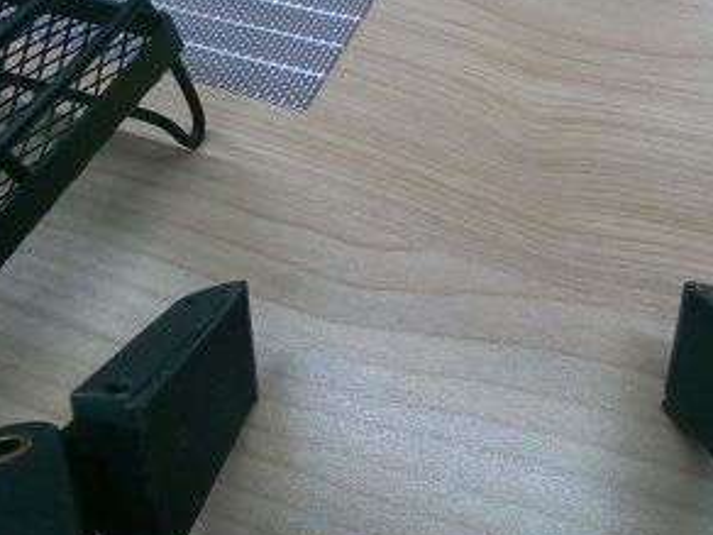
Pixel (513, 399) — depth (cm)? Roughly is fine.
Answer:
The z-distance from the camera to pixel (513, 399) is 10 cm.
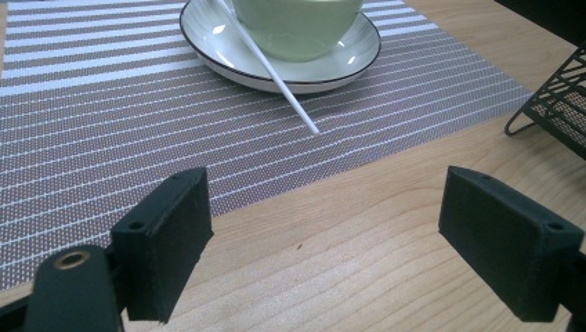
Pixel (94, 114) — depth (cm)? Roughly is fine.
Answer:
The z-distance from the camera to pixel (94, 114) is 22 cm.
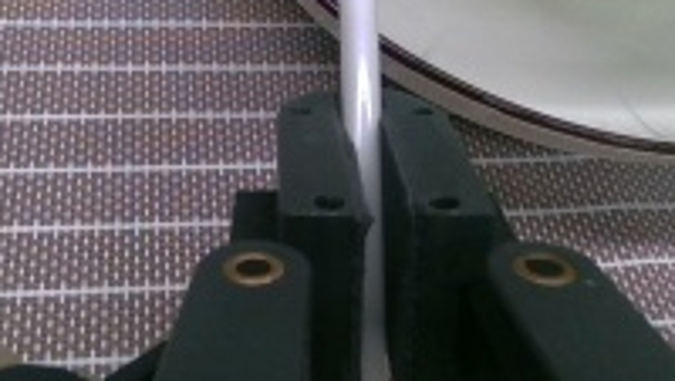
Pixel (453, 321) — depth (cm)? Roughly is fine.
Answer:
The z-distance from the camera to pixel (453, 321) is 8 cm.
